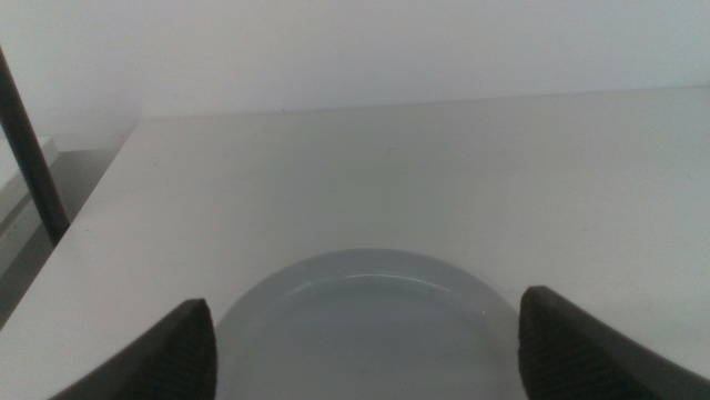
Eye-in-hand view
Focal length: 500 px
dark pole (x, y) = (x=28, y=146)
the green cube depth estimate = not in view
